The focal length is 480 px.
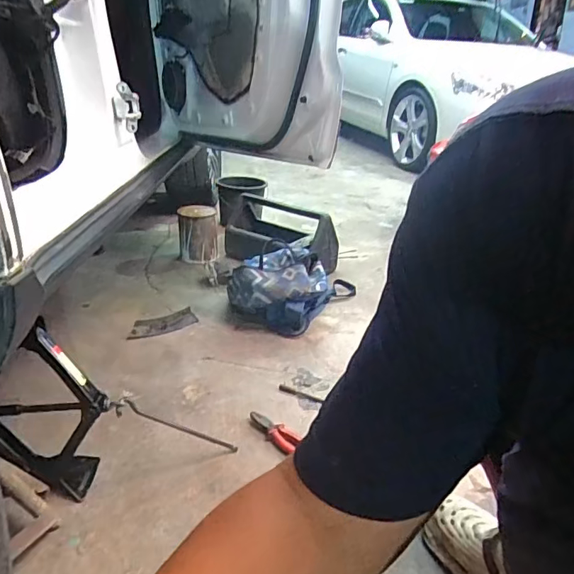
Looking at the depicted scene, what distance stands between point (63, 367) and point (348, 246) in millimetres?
1572

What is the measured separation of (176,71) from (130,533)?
5.376ft

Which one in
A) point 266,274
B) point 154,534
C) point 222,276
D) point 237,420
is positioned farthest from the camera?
point 222,276

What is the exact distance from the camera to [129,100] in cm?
108.7

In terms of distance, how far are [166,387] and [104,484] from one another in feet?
1.062

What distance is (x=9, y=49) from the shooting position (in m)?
0.921

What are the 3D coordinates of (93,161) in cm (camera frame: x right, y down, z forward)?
(-58.3, -37.8, 144.4)

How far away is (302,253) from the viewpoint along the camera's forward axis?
1.737 metres

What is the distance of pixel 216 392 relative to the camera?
3.975ft

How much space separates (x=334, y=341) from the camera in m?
1.436

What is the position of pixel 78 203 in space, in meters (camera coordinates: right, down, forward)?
(-0.699, -0.281, 1.609)

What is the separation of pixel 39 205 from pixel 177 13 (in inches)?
33.56

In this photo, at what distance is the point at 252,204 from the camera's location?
202.0 cm

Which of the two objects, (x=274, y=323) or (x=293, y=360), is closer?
(x=293, y=360)

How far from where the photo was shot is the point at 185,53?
1.800 meters

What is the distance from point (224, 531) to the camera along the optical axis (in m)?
0.327

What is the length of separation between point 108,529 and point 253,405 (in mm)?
413

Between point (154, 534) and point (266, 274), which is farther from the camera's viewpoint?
point (266, 274)

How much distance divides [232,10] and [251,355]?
1.011 meters

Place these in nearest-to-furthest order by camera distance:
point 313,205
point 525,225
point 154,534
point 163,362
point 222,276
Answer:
point 525,225 < point 154,534 < point 163,362 < point 222,276 < point 313,205

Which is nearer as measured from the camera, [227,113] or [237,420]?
[237,420]

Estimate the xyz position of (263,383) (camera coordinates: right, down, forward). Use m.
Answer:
(-0.062, 0.250, 1.249)

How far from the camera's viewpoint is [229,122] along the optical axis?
1.561 meters
